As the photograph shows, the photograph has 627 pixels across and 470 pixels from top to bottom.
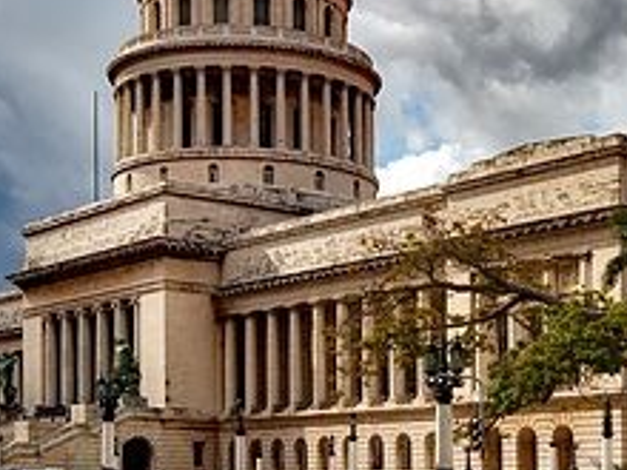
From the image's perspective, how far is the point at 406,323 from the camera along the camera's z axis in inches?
2787

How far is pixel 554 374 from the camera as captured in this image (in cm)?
6823

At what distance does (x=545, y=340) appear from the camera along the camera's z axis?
68183mm

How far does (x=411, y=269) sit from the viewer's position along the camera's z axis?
72.6 m

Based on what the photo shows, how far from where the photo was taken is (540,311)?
2859 inches

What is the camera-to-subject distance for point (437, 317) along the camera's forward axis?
71.2m

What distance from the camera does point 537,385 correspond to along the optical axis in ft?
226

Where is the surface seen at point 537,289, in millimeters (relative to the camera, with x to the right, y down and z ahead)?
(8118, 1966, 74175)

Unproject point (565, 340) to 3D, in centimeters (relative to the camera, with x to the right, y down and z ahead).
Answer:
(828, 346, 6704)

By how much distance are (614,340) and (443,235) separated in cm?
1014

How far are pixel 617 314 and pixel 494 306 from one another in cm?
1074

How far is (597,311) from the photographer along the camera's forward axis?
6799 cm

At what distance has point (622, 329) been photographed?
65.0m

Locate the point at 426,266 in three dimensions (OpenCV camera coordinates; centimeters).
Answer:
(401, 112, 7290)
